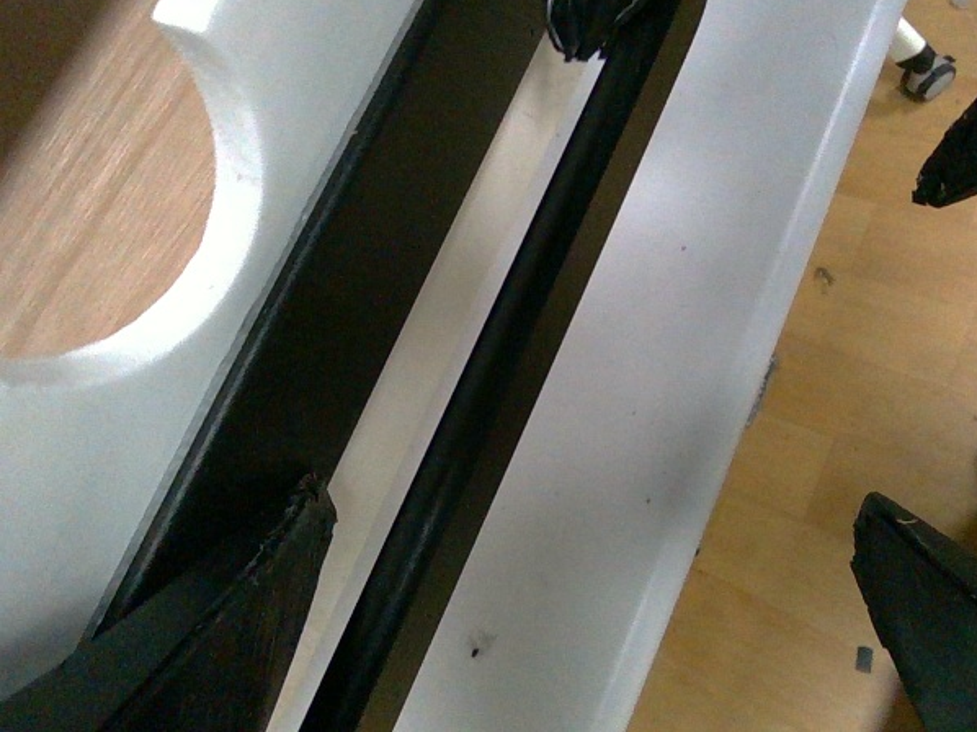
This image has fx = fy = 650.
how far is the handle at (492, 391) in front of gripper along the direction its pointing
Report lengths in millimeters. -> 6 mm.
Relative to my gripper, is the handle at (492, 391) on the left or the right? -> Left.
